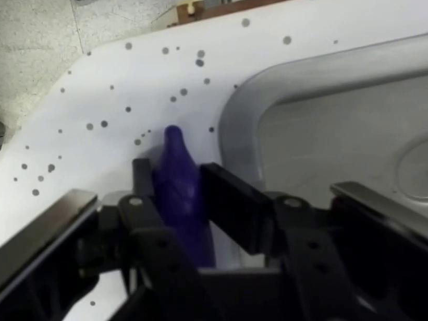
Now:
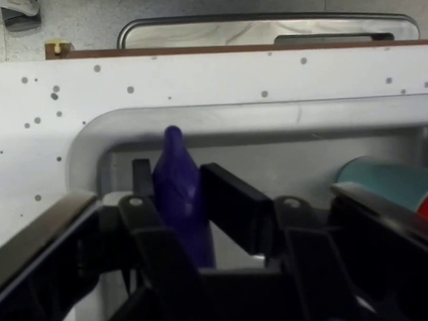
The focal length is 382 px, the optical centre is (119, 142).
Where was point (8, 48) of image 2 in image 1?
[77, 18]
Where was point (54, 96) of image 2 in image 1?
[199, 63]
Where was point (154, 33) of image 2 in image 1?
out of view
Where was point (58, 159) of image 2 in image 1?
[210, 130]
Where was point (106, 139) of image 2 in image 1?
[264, 100]
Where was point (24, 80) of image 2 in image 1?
[165, 50]
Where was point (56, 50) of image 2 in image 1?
[190, 11]
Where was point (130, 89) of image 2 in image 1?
[287, 39]
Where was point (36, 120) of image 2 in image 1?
[182, 92]
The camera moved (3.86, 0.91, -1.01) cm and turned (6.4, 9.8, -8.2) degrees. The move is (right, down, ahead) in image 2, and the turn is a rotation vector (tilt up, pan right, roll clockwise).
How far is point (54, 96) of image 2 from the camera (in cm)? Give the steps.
Match in image 1: (199, 63)
Lens distortion: small
With the camera's turn undone = (199, 63) rotated by (-6.4, -9.8, 8.2) degrees = (139, 115)
Shift in x = 139 − 54 = 85 px
Pixels from centre = 139 − 119 = 20 px
Depth = (focal length × move right − pixels from centre × move ahead) / shift = (382 × 3.86 − 20 × (-1.01)) / 85 = (1474.52 − (-20.2)) / 85 = 1494.72 / 85 = 17.6 cm
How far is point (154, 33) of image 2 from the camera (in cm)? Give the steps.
Match in image 1: out of view, so can't triangulate
Estimated depth ≈ 30.6 cm
